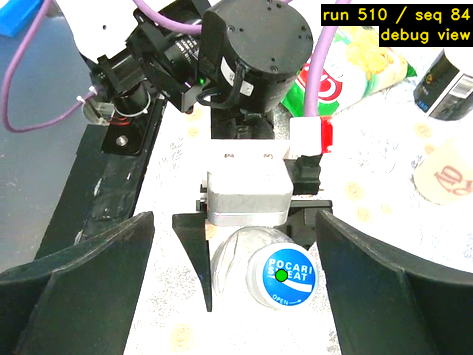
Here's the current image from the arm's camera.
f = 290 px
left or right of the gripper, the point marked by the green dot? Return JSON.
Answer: {"estimate": "right"}
